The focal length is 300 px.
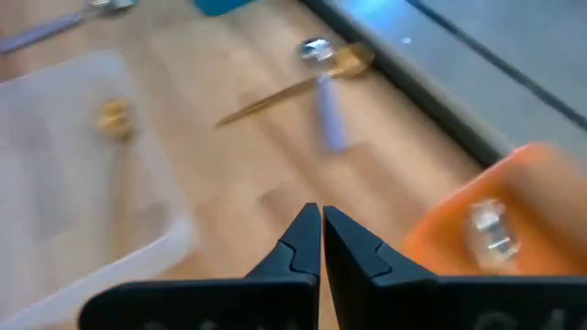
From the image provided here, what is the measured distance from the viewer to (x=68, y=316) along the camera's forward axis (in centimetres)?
21.4

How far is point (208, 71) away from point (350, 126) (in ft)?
0.562

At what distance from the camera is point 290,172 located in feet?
0.895

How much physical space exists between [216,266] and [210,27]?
0.290 m

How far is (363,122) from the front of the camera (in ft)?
0.984

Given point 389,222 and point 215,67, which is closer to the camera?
point 389,222

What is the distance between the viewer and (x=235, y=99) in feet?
1.030

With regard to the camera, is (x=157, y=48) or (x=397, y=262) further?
(x=157, y=48)

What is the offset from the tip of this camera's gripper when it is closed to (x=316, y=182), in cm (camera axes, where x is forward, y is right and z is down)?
(15.9, 0.5, -0.2)

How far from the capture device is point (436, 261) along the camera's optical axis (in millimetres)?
231

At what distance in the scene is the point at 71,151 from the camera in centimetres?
28.1

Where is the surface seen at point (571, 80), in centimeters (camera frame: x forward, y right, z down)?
(133.6, 123.6, -38.5)

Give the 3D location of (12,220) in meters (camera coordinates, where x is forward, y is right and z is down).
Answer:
(0.249, -0.243, 0.047)

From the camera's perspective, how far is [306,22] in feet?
1.224

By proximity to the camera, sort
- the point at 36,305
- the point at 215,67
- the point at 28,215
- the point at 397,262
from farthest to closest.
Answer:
the point at 215,67
the point at 28,215
the point at 36,305
the point at 397,262

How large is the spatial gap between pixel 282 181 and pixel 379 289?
0.216m

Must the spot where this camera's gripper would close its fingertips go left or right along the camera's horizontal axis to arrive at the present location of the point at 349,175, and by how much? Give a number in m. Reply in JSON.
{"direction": "right", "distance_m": 0.035}

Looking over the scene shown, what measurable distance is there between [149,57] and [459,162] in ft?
1.156

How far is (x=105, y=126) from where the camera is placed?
0.276 m

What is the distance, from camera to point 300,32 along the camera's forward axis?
1.194ft

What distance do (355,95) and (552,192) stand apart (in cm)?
18.6

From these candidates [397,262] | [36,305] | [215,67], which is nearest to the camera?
[397,262]

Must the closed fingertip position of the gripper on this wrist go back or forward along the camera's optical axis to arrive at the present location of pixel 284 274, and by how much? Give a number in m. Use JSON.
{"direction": "back", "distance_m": 0.051}

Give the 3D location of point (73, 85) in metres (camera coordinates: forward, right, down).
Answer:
(0.318, -0.245, -0.086)

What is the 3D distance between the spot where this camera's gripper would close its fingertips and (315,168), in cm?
16.6

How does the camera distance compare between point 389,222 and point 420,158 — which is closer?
point 389,222

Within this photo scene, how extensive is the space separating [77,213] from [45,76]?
18.1 cm
